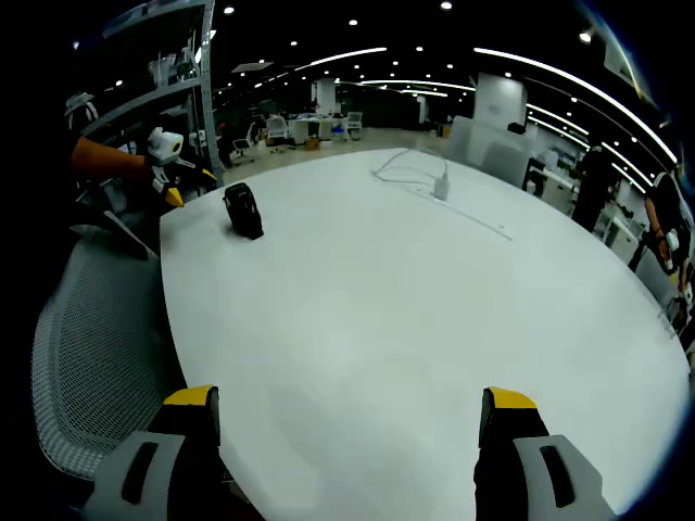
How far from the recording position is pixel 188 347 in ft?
0.659

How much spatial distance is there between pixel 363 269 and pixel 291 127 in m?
4.596

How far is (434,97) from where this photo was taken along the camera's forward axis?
12.573 ft

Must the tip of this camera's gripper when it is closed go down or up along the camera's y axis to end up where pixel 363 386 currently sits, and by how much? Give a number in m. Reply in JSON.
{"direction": "down", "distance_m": 0.036}

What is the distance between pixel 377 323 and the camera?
23.5 cm

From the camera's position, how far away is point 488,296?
0.259m

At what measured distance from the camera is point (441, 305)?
0.822 ft

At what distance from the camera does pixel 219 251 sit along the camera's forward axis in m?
0.327

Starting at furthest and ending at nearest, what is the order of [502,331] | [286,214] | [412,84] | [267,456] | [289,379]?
[412,84] → [286,214] → [502,331] → [289,379] → [267,456]

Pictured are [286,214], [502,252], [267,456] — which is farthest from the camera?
[286,214]

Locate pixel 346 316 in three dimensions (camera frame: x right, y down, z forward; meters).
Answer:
(-0.002, 0.044, 0.242)

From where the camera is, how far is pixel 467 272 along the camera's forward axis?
291 millimetres

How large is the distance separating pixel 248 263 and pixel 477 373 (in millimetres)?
316

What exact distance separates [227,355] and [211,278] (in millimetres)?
133

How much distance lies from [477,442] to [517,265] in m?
0.286

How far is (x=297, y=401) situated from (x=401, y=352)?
0.352 feet

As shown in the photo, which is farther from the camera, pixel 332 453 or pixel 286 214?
pixel 286 214

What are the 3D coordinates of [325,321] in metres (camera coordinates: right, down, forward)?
(-0.025, 0.049, 0.236)

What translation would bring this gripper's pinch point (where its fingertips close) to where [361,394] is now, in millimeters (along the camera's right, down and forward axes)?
(6, 41, 54)

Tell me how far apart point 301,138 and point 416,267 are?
14.985ft

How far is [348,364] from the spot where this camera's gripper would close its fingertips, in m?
0.079

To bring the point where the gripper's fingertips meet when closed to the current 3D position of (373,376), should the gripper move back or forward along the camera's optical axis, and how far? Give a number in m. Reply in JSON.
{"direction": "forward", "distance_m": 0.067}

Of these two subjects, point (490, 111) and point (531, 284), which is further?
point (490, 111)

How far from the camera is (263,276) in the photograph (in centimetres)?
28.5

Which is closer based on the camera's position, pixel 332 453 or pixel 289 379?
pixel 332 453

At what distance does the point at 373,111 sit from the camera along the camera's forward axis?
14.195ft

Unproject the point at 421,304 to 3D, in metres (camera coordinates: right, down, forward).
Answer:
(0.083, 0.034, 0.252)
